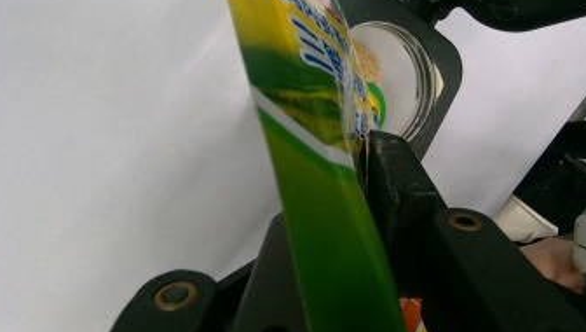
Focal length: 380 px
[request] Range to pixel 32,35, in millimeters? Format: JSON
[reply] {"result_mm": 194}
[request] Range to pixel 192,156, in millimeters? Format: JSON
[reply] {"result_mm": 228}
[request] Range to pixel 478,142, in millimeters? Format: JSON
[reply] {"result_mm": 284}
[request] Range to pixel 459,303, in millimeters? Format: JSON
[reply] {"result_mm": 62}
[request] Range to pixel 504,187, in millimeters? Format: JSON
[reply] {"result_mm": 301}
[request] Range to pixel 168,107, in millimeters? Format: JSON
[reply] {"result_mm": 218}
